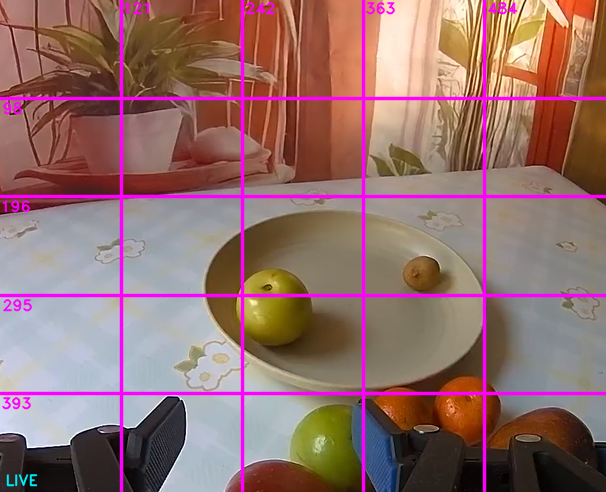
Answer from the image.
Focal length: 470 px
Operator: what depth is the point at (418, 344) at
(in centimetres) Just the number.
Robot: 30.3
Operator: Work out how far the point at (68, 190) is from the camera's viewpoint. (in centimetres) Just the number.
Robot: 56.4
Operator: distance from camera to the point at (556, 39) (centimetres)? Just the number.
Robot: 61.6
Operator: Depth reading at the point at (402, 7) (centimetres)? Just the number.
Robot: 55.1
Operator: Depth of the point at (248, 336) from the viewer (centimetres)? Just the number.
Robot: 29.3
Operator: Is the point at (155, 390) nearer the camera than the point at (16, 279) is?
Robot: Yes
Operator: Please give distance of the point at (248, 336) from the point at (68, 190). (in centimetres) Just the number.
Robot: 40.7
